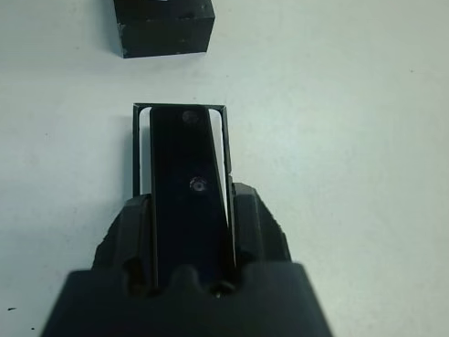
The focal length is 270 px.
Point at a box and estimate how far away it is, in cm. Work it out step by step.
Location: (165, 15)
Edge pixels: (116, 15), (212, 7)
Size in the image = sqrt((212 - 116)^2 + (15 - 7)^2) = 96 px
Real size ≈ 5.2 cm
Distance from the camera = focal length * real size / size in the image = 270 * 5.2 / 96 = 14.6 cm
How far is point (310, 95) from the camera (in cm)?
17.6
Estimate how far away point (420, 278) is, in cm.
15.8
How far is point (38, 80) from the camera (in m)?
0.158
